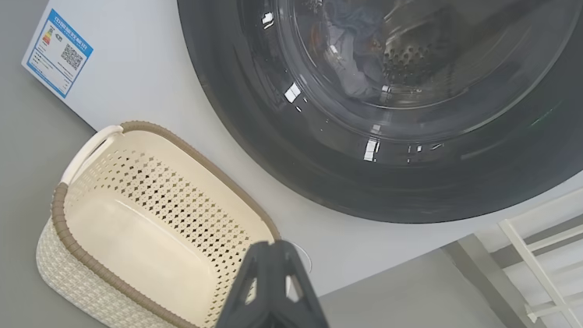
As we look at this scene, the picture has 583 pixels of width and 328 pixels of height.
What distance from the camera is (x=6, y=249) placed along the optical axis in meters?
0.416

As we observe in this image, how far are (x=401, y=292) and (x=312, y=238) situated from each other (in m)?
0.610

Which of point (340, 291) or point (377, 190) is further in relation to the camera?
point (340, 291)

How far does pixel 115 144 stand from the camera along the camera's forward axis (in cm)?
47.1

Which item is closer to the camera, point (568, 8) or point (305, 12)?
point (568, 8)

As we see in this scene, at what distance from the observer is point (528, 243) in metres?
1.481

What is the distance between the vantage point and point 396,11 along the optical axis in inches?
19.33

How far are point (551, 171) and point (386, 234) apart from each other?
221 mm

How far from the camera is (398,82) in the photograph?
1.655ft

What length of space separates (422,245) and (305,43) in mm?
319

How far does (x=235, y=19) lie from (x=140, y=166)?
255mm

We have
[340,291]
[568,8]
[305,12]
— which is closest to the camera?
[568,8]

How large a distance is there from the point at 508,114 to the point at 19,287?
559 mm

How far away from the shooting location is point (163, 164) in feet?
1.752

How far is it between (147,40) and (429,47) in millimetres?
341

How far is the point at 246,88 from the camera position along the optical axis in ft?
1.411

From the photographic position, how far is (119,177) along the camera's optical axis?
0.537 m

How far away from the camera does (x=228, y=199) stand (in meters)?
0.561

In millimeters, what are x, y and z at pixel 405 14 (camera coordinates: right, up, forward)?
(141, 185, 484)

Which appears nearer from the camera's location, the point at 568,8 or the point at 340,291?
the point at 568,8

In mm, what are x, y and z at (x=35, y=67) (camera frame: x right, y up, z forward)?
(-363, 137, 531)

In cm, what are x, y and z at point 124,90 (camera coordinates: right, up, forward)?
(-22.5, 9.8, 51.3)

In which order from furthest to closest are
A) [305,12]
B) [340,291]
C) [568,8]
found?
[340,291]
[305,12]
[568,8]
